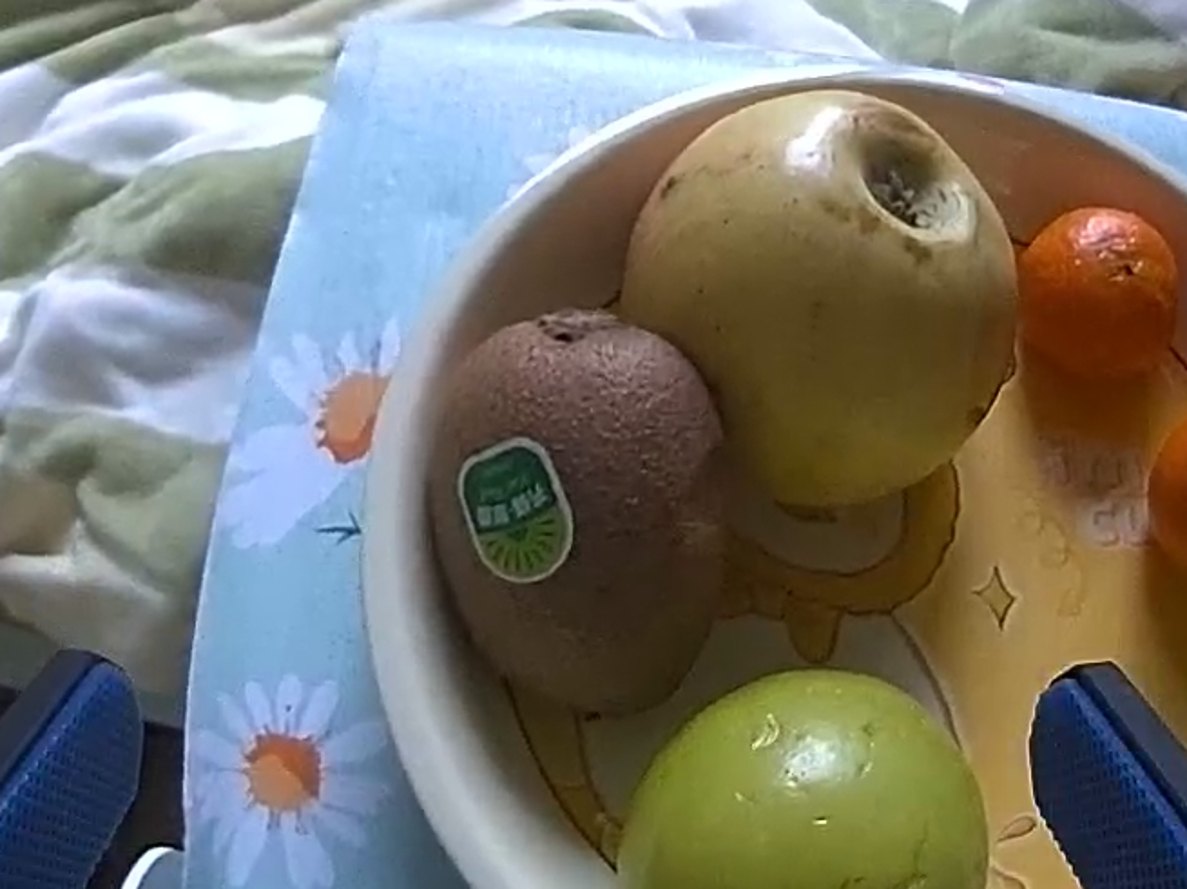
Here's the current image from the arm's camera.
In a mirror-image copy of this picture, where would the yellow apple at (x=827, y=297) be relative to the kiwi: right or left?
left

Tearing strips off a print of this image starting at its top, which of the yellow apple at (x=827, y=297) or the kiwi is torn away first?
the yellow apple

Would shifting the yellow apple at (x=827, y=297) a little to the right in the picture bring it closer to the kiwi there?
no

